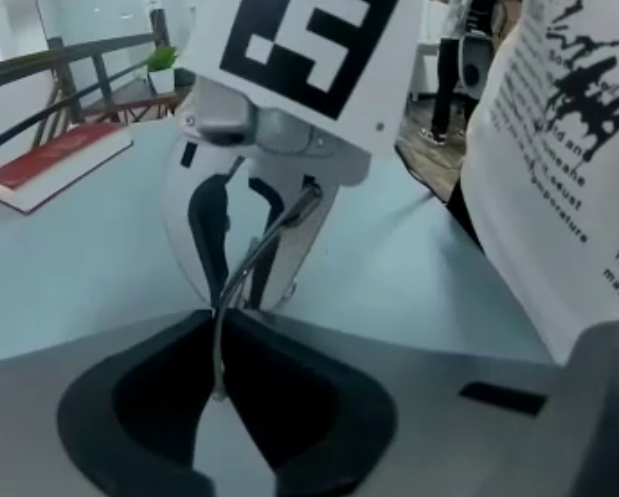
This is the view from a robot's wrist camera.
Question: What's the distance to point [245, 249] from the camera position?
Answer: about 29.0 cm

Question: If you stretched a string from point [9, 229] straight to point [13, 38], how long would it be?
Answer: about 500.6 cm

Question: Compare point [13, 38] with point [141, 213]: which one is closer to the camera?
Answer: point [141, 213]

